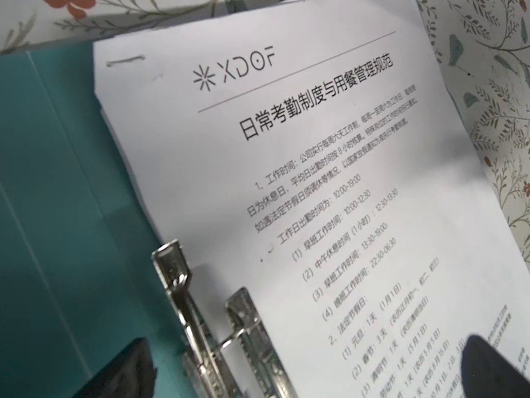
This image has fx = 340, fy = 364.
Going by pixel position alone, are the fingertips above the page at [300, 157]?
no
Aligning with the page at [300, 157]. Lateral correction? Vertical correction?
0.1 centimeters left, 1.5 centimeters up
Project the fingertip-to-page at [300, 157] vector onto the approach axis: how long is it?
8.6 centimeters
